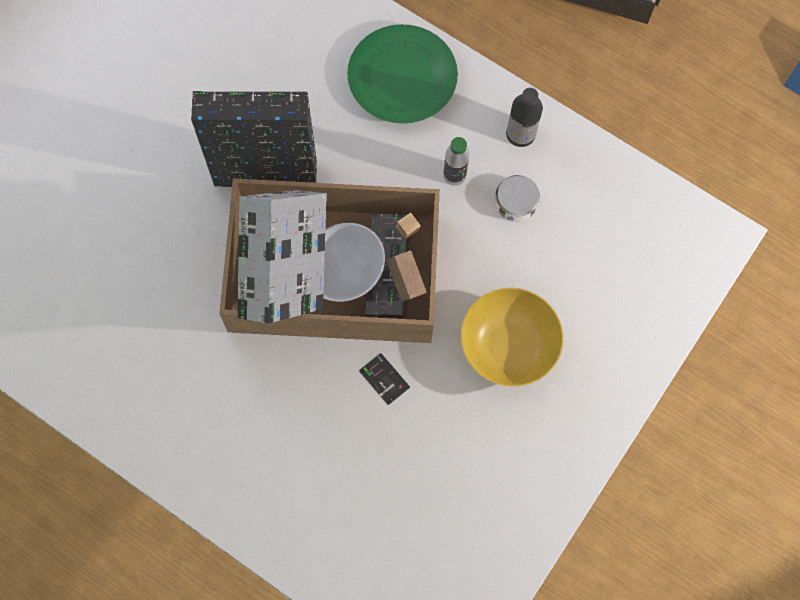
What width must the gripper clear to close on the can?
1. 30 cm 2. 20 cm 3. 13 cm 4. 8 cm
4. 8 cm
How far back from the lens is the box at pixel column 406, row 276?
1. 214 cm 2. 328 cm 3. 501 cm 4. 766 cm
1. 214 cm
